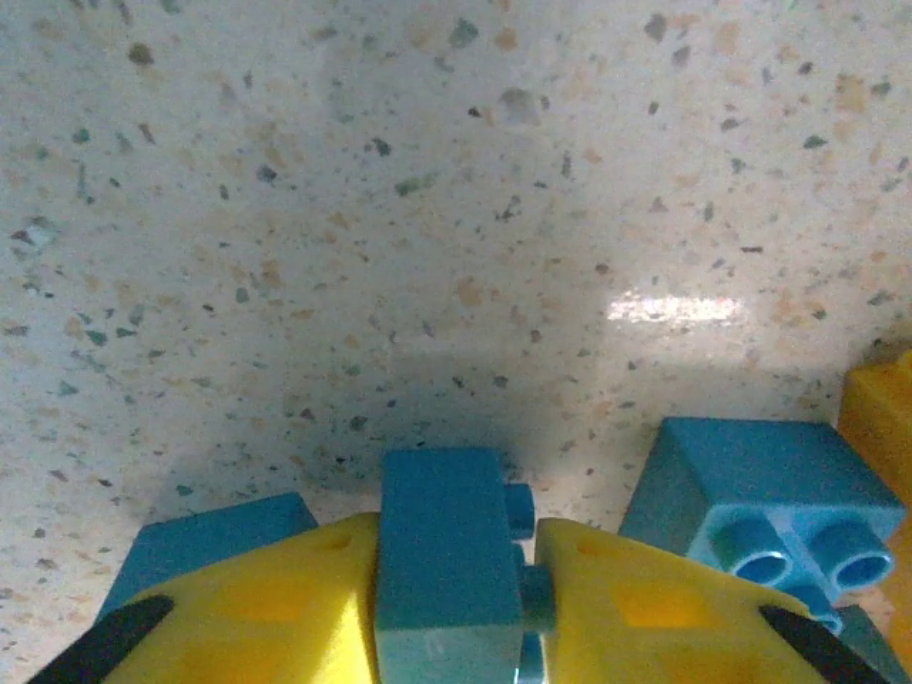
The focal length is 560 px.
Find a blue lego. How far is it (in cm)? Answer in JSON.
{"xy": [168, 549], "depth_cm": 9.5}
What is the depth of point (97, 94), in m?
0.062
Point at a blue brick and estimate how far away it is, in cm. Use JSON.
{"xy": [448, 623], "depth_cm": 6.9}
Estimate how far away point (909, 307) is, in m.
0.084
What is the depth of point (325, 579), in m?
0.068
